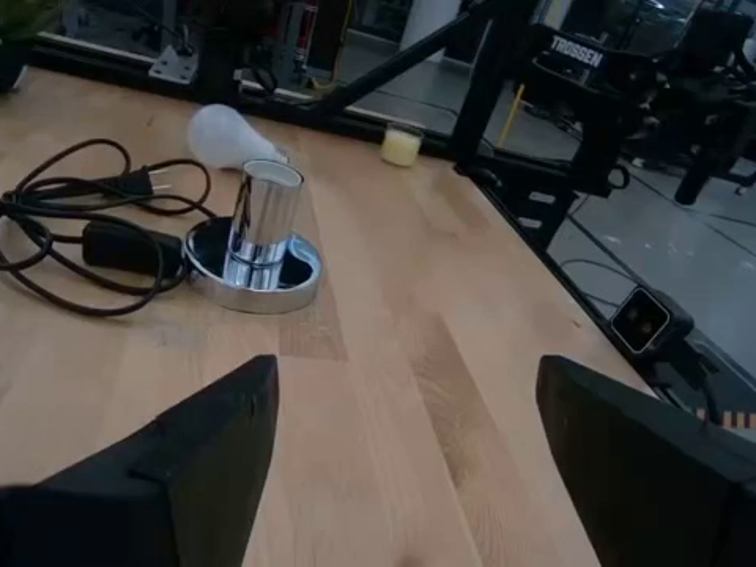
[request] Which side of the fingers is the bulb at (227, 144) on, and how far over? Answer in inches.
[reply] left 5.5 inches
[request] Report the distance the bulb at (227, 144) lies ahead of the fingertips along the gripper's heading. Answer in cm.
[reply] 41.1 centimeters
